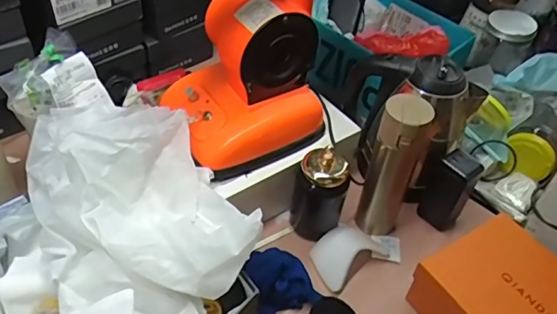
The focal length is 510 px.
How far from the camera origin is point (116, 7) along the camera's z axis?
86.9 centimetres

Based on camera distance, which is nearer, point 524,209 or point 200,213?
point 200,213

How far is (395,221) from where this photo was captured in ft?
2.64

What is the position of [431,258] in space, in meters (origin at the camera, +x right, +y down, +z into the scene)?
(0.201, 0.133, 0.662)

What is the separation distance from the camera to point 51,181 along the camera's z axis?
2.016ft

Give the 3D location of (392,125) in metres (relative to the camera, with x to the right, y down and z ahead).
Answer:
(0.148, -0.040, 0.652)

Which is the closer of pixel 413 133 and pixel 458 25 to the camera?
pixel 413 133

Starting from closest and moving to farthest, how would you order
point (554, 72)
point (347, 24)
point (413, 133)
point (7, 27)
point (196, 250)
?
point (196, 250) → point (413, 133) → point (7, 27) → point (554, 72) → point (347, 24)

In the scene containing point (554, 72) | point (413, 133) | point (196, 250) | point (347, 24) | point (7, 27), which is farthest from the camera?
point (347, 24)

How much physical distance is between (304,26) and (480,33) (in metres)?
0.50

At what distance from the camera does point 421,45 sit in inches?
35.73

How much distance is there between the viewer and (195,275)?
57.6cm

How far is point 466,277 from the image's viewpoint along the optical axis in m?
0.65

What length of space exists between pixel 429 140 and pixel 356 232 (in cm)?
18.1

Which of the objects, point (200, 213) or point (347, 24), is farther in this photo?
point (347, 24)

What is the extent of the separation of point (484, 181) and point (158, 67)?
2.121ft

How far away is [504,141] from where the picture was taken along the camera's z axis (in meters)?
0.86

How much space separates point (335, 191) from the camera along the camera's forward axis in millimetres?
701

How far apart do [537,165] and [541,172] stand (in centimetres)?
1.6

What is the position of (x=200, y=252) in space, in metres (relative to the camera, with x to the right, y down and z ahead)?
(-0.087, 0.106, 0.561)

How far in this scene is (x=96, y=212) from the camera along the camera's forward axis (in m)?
0.58

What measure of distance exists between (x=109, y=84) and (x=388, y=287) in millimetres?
584

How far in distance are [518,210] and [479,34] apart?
37.2cm
